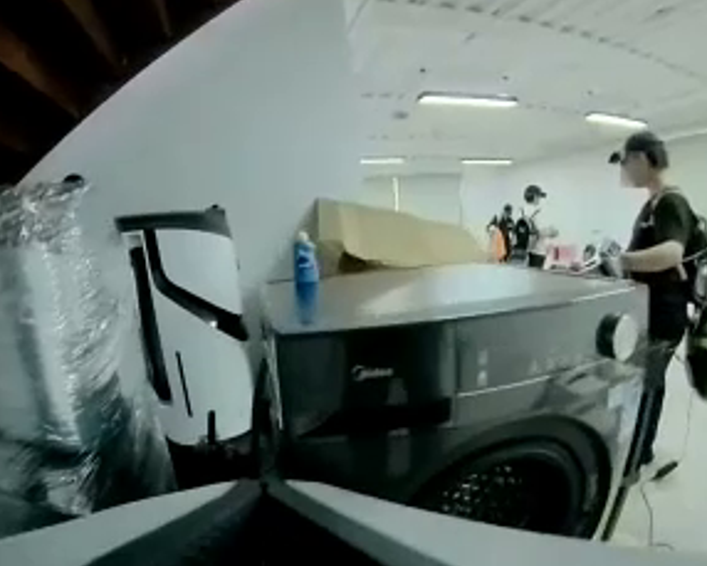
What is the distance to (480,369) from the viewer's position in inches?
17.76

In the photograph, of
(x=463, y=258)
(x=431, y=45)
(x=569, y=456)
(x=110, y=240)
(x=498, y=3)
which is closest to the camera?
(x=569, y=456)

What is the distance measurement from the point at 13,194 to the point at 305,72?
169.0cm

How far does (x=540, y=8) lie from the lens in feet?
8.53

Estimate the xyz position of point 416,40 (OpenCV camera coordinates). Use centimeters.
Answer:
(63.1, -211.3, 304.8)

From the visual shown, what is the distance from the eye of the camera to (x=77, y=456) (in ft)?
1.31

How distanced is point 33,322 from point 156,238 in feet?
2.58

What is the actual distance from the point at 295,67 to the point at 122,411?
1.76 meters

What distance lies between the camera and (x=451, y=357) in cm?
44.1

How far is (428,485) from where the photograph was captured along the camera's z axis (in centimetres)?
46.2

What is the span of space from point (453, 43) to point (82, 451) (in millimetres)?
3848

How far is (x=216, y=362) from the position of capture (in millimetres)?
1210

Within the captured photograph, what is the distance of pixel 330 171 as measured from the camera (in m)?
1.83

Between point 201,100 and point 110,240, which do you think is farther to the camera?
point 201,100

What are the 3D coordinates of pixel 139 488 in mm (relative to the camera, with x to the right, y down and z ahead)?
(-370, 377, 542)

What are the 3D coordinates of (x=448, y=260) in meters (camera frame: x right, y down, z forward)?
(0.329, -0.077, 1.313)

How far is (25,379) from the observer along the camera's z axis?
1.155ft

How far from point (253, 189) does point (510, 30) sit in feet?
9.12

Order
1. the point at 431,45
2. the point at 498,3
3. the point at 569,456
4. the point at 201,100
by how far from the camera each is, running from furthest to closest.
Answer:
1. the point at 431,45
2. the point at 498,3
3. the point at 201,100
4. the point at 569,456

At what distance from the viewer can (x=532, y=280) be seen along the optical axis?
0.68 m

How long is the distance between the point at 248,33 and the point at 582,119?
5073 mm

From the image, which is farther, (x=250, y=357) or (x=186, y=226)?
(x=250, y=357)

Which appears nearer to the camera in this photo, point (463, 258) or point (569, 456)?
point (569, 456)
